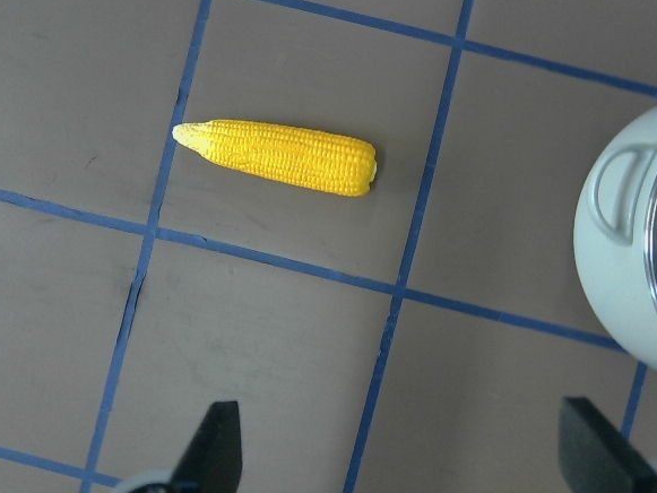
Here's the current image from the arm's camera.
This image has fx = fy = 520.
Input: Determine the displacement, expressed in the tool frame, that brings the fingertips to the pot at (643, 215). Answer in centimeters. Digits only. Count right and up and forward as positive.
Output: +18.8, +4.2, +20.6
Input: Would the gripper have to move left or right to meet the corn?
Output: left
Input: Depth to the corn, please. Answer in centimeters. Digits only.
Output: 44.6
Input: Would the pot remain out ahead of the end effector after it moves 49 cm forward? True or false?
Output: False.
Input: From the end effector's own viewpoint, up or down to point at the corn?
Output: up
